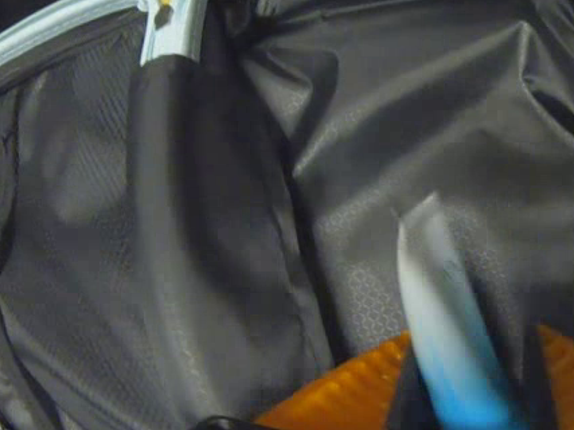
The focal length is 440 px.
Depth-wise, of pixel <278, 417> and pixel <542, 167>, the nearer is pixel <278, 417>.
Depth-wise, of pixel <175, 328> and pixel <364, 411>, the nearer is pixel <364, 411>.
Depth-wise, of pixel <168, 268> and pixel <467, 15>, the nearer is pixel <168, 268>.
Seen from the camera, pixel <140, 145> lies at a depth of 15 cm.
